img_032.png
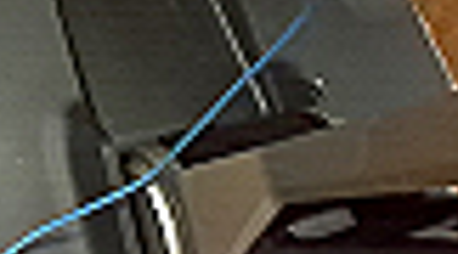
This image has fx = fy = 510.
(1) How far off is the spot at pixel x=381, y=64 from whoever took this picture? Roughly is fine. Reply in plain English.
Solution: Measured from the camera, the spot at pixel x=381, y=64 is 59 cm away.
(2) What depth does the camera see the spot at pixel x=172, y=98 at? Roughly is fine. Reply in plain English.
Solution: Looking through the camera, the spot at pixel x=172, y=98 is about 49 cm away.
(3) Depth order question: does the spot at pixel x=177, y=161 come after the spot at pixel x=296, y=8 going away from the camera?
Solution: no
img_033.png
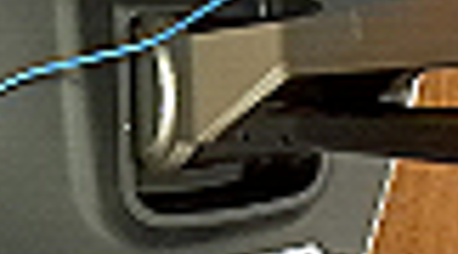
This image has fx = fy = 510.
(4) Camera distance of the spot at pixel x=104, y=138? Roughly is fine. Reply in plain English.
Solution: The distance from the camera to the spot at pixel x=104, y=138 comes out to 39 cm.
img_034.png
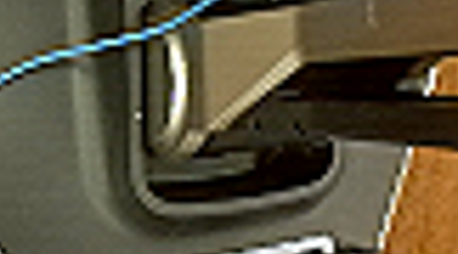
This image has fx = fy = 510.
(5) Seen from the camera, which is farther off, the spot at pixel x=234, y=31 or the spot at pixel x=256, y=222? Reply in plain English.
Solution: Measured from the camera, the farther of the spot at pixel x=234, y=31 and the spot at pixel x=256, y=222 is the spot at pixel x=256, y=222.
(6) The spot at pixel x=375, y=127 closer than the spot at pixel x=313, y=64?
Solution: yes
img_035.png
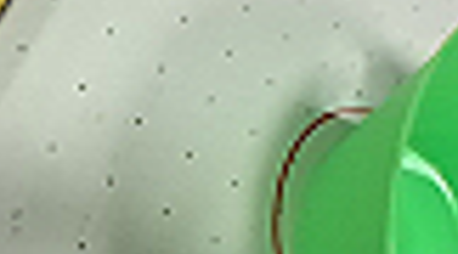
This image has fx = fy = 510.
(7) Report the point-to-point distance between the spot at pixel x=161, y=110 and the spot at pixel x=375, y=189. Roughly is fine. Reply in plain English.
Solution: The straight-line distance between the spot at pixel x=161, y=110 and the spot at pixel x=375, y=189 is 8 cm.
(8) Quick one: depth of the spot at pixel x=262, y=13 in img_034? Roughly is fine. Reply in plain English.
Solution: In camera coordinates, the spot at pixel x=262, y=13 in img_034 has a depth of 30 cm.
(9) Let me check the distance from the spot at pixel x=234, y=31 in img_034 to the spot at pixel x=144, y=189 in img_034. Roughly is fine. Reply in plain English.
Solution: A string stretched from the spot at pixel x=234, y=31 in img_034 to the spot at pixel x=144, y=189 in img_034 would measure 15 cm.
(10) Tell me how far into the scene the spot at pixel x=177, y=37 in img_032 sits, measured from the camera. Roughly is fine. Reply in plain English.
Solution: As far as I can tell, the spot at pixel x=177, y=37 in img_032 is 52 cm from the camera.
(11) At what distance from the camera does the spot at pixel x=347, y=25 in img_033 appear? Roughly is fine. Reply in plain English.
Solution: The distance from the camera to the spot at pixel x=347, y=25 in img_033 comes out to 25 cm.
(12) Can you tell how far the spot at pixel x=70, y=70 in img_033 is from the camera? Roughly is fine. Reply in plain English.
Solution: The distance from the camera to the spot at pixel x=70, y=70 in img_033 comes out to 38 cm.
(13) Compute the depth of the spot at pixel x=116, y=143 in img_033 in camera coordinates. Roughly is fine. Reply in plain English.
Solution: The z-distance from the camera to the spot at pixel x=116, y=143 in img_033 is 39 cm.
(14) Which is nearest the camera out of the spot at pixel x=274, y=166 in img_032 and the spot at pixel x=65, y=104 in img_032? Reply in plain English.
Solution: The nearer to the camera, of the spot at pixel x=274, y=166 in img_032 and the spot at pixel x=65, y=104 in img_032, is the spot at pixel x=274, y=166 in img_032.
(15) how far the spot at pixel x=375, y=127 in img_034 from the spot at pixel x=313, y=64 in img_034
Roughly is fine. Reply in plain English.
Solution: Taking depth into account, the spot at pixel x=375, y=127 in img_034 and the spot at pixel x=313, y=64 in img_034 are 7 cm apart.
